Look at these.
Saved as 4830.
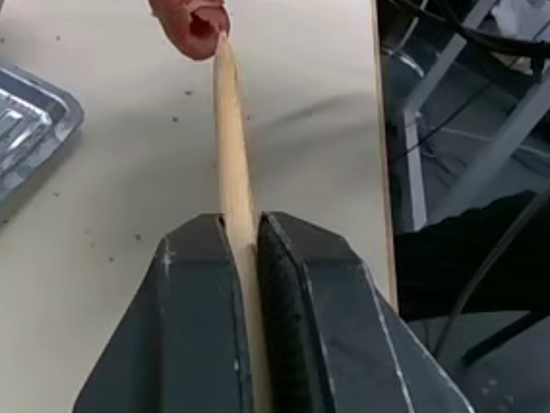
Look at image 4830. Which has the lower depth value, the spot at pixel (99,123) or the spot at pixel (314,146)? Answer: spot at pixel (99,123)
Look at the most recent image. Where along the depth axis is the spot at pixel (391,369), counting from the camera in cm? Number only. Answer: 7
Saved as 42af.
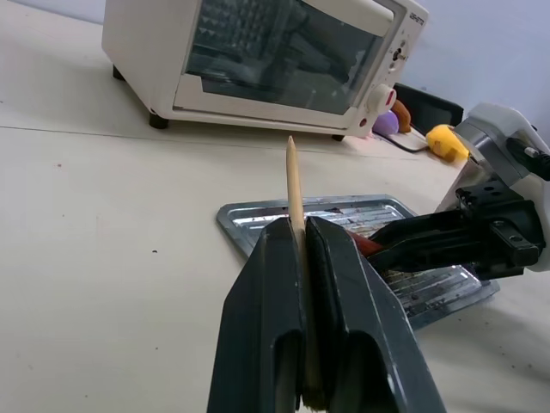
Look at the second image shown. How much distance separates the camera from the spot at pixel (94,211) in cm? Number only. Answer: 21
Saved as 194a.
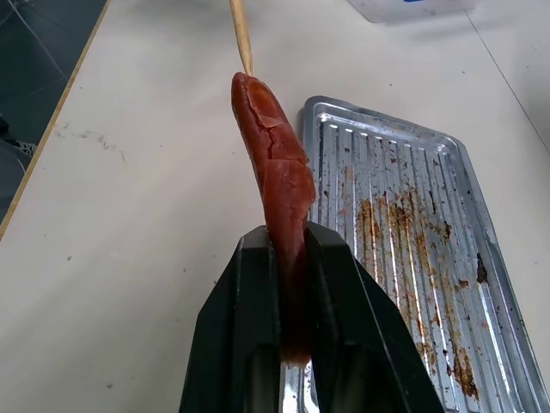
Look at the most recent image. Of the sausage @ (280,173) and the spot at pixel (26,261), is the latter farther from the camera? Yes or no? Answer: yes
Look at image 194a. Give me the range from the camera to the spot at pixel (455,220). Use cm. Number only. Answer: 25
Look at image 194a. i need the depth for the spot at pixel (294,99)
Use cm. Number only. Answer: 28
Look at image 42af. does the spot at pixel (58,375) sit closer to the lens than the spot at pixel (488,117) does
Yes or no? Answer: yes
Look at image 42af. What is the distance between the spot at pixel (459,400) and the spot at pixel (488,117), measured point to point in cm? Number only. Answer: 17
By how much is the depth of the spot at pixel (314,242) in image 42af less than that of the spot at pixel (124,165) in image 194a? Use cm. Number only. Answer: 12
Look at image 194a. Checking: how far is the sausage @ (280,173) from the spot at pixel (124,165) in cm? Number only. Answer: 15
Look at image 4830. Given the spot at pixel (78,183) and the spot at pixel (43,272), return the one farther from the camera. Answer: spot at pixel (78,183)
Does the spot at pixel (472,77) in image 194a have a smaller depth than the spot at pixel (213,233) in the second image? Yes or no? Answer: no
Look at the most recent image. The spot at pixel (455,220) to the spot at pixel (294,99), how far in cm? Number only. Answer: 15
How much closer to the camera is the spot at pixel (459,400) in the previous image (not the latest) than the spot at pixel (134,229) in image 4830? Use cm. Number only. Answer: 11
